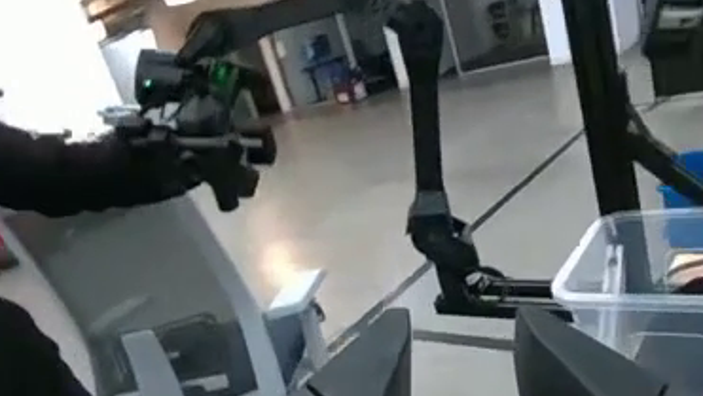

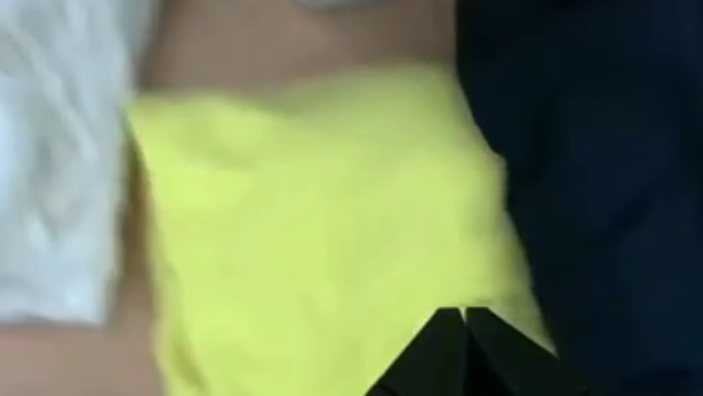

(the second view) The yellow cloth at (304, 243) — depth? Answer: About 0.24m.
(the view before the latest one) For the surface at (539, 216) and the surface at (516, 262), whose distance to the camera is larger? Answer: The surface at (539, 216), by depth.
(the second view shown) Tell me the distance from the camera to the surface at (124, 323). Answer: The surface at (124, 323) sits about 0.28m away.
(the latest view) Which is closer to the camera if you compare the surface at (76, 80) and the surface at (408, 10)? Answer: The surface at (76, 80), it seems.
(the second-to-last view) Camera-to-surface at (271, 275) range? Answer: I'd say 3.90m.
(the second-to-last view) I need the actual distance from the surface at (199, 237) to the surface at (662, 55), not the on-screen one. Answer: Best guess: 1.16m.
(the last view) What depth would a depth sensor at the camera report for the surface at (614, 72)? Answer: Around 0.23m.
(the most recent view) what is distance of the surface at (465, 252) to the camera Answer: Roughly 0.23m from the viewpoint.
